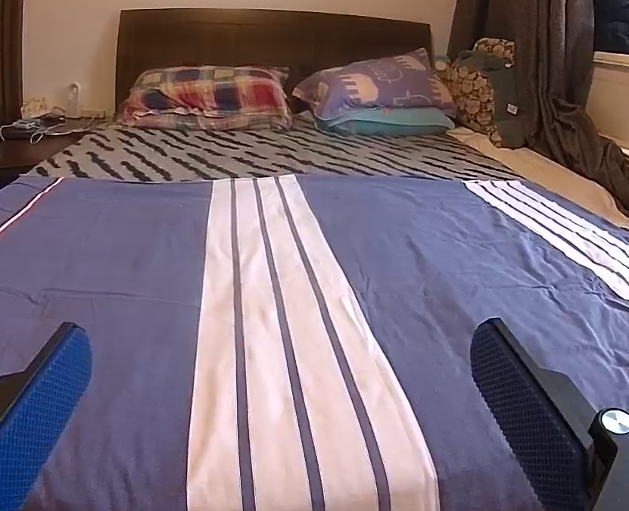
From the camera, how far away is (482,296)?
627 millimetres

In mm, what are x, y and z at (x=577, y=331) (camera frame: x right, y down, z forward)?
(347, 110, 542)

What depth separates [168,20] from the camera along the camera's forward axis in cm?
185.0

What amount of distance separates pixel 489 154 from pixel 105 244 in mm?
1373

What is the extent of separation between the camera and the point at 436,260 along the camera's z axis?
0.73 m

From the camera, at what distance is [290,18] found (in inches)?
76.27

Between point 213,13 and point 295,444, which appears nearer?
point 295,444

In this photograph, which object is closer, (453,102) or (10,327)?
(10,327)

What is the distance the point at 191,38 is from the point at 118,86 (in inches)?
15.87

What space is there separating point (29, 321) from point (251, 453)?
32.9 cm

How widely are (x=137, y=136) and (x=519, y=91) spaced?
1.49 metres

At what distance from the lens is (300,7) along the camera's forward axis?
196.6cm

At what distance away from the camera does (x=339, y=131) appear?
174.7 cm

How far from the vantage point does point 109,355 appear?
46.5 cm

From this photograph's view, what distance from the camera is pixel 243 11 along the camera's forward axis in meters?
1.90

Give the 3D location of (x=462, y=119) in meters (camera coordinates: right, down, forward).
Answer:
(0.654, -0.580, 1.909)

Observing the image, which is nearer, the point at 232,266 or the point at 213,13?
the point at 232,266

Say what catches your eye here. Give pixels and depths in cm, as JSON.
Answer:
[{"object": "nightstand", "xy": [19, 146], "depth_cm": 155.7}, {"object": "wooden headboard", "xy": [276, 32], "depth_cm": 194.7}]
